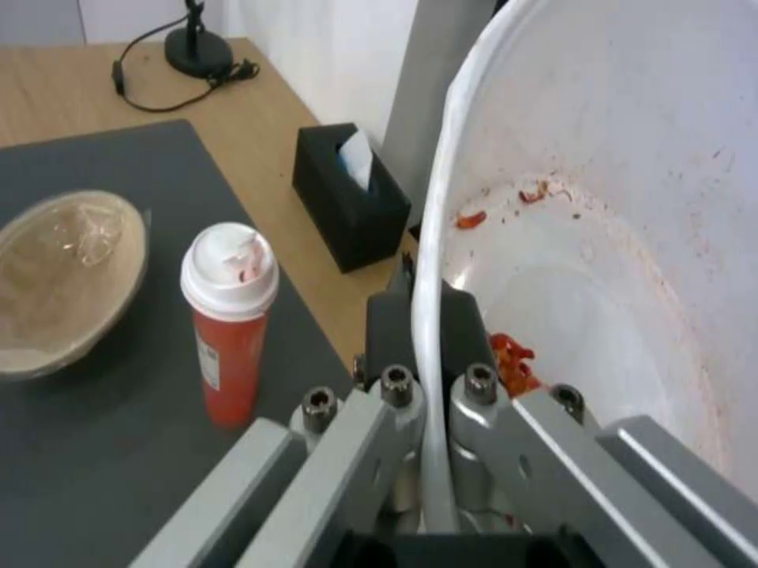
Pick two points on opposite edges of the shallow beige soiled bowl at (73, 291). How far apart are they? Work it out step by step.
Real size ≈ 19.8 cm
Edge pixels: (73, 192), (73, 361)
Size in the image = 361 - 192 = 169 px
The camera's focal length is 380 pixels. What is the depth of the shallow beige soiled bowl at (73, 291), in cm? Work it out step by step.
Depth = focal length · real size / size in the image = 380 · 19.8 / 169 = 44.5 cm
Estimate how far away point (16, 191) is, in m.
0.557
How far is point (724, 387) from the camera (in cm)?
18.2
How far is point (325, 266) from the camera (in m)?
0.668
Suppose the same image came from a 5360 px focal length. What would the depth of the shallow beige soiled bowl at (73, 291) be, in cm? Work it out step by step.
Depth = focal length · real size / size in the image = 5360 · 19.8 / 169 = 628.0 cm
